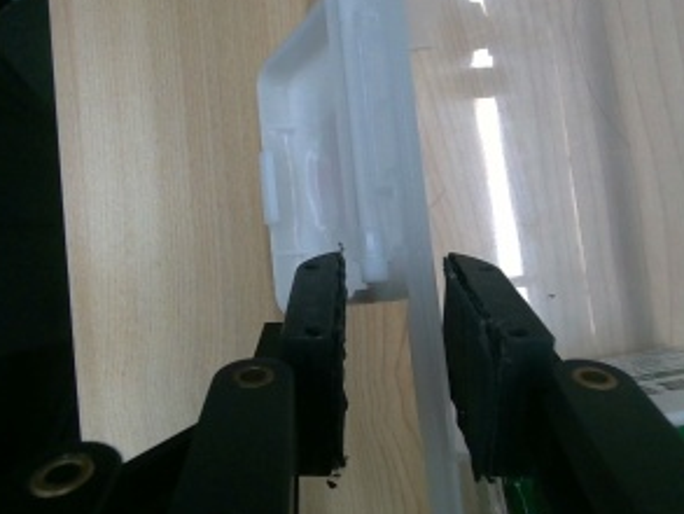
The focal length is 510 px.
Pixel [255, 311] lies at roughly 18.7 centimeters from the camera.
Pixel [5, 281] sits 22.6 centimeters from the camera.
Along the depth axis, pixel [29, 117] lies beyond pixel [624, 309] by 8.5 centimeters.
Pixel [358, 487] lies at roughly 17.8 centimeters from the camera.
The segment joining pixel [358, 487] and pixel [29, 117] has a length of 23.9 centimeters.
